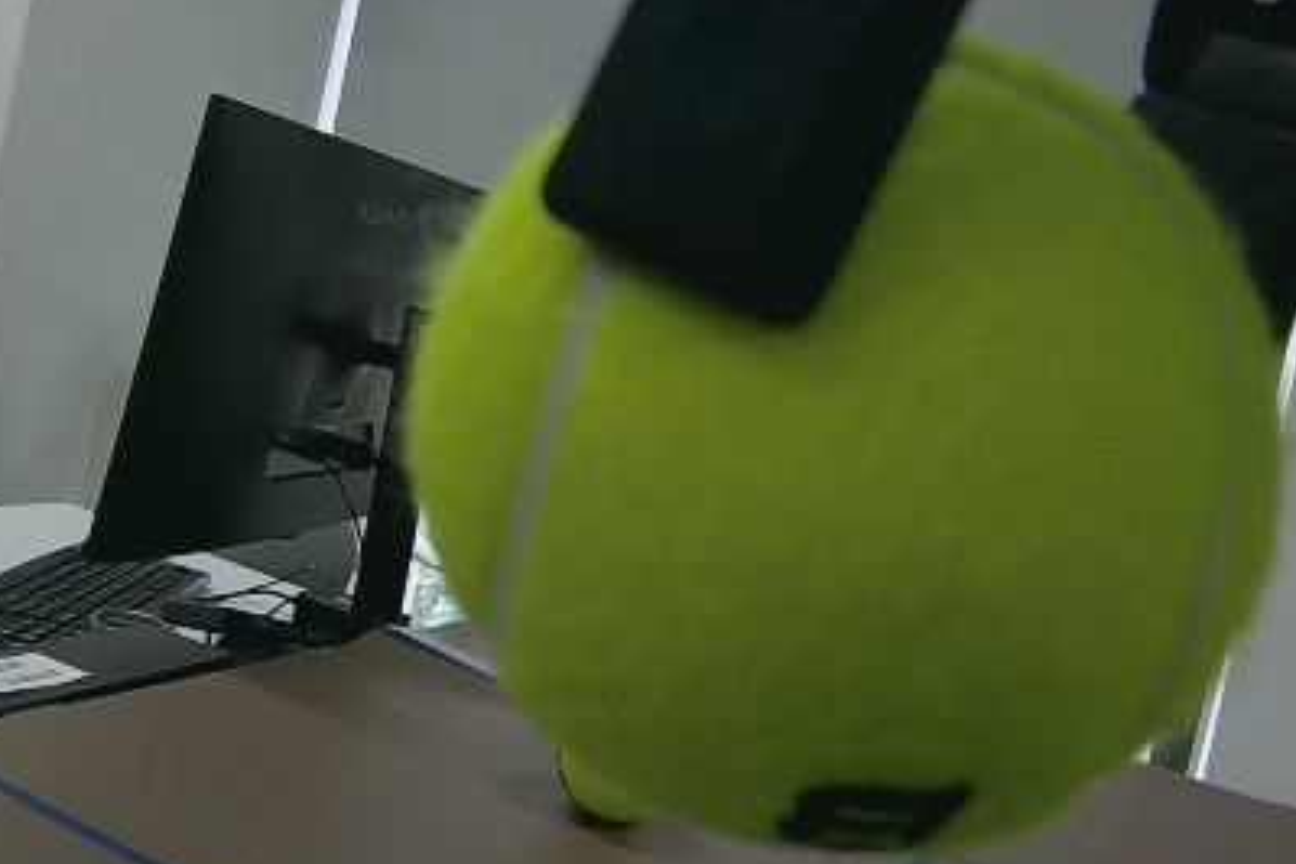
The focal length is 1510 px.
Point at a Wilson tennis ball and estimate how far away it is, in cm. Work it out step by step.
Pixel: (881, 570)
Edges: (444, 555), (1273, 378)
Span in the image = √((1273 - 444)² + (555 - 378)²) = 848 px
Actual span ≈ 6.4 cm
Depth = focal length · actual span / span in the image = 1510 · 6.4 / 848 = 11.4 cm
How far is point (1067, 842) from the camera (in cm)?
93.9
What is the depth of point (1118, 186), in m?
0.108
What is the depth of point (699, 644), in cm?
11.3
